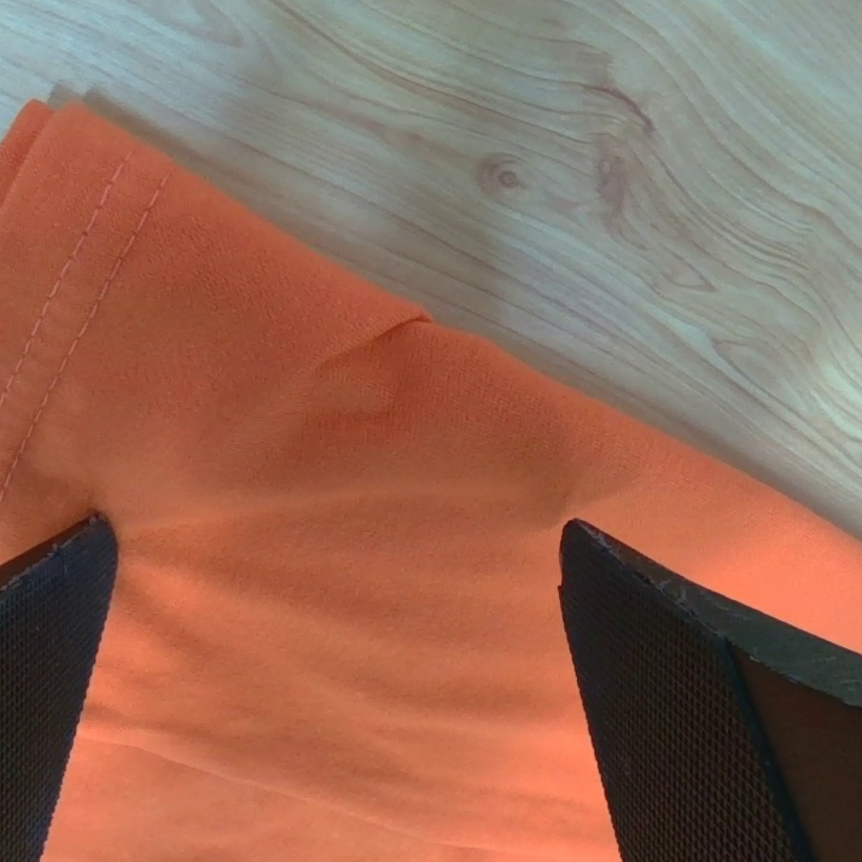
[INFO] the orange cloth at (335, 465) axial distance ahead of gripper: 0.8 cm
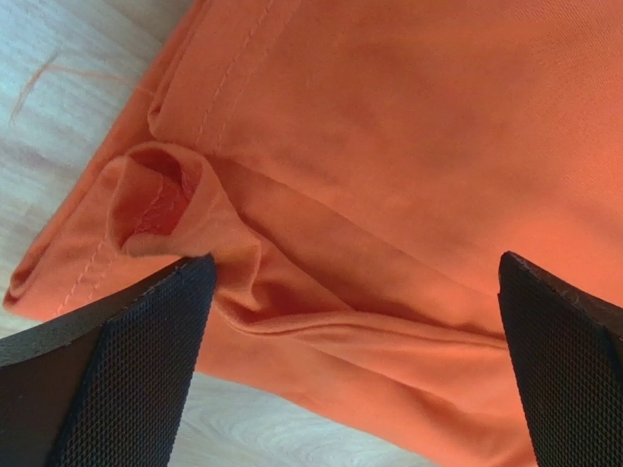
[INFO] the orange cloth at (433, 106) axial distance ahead of gripper: 4.5 cm
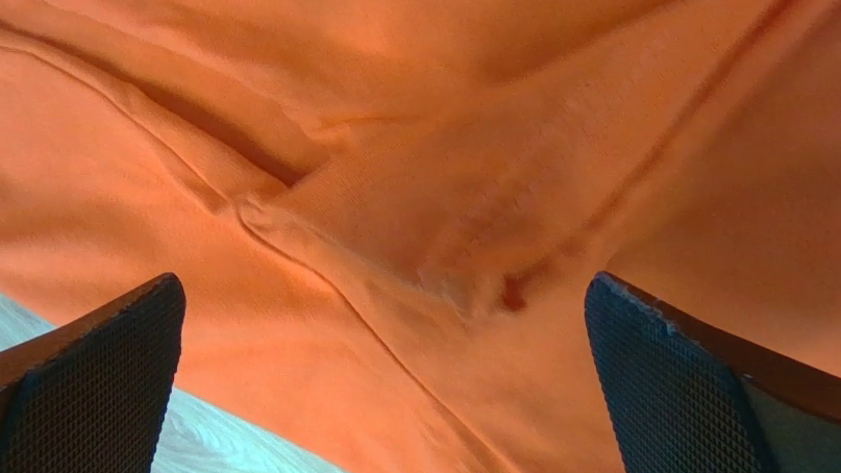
[INFO] the orange cloth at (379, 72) axial distance ahead of gripper: 5.0 cm
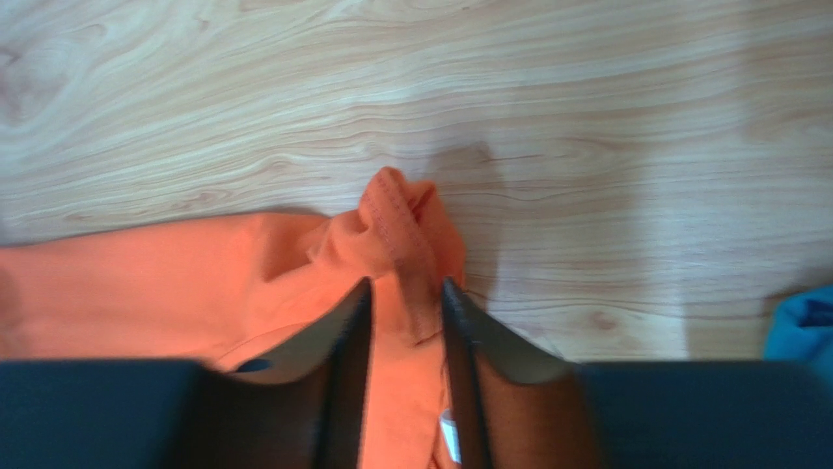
[INFO] the cloth at (198, 288) axial distance ahead of gripper: 5.7 cm
